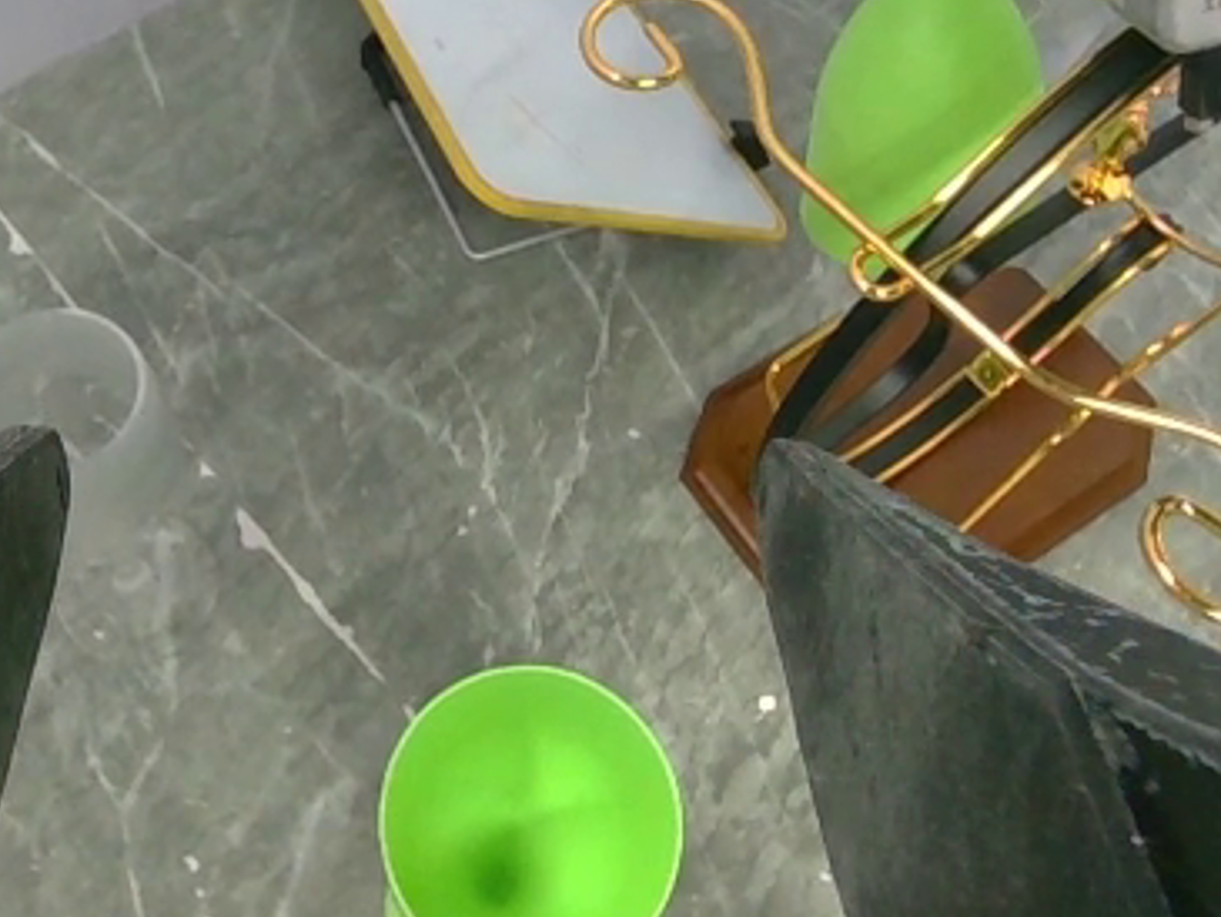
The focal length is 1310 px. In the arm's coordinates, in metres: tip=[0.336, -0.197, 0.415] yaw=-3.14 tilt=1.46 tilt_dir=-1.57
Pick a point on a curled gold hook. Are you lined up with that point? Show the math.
Curled gold hook: pixel (928, 286)
Going straight down, the gripper lands at: (407, 886)
Gap right in the picture ≈ 0.132 m
Gap up in the picture ≈ 0.128 m
Picture right, in the arm's axes = (cos(yaw), sin(yaw)) = (cos(-3.14), sin(-3.14)) = (-1.000, -0.002)
Picture up, in the arm's axes = (-sin(yaw), cos(yaw)) = (0.002, -1.000)
Move = gap right × picture right + gap up × picture up = 0.132 × (-1.000, -0.002) + 0.128 × (0.002, -1.000) = (-0.132, -0.128) m
Target = tip + move = (0.336, -0.197) + (-0.132, -0.128) = (0.204, -0.325) m
Distance to move = √((-0.132)² + (-0.128)²) = 0.184 m
Lined up (within 0.02 m)? 0.184 ≥ 0.02, so no
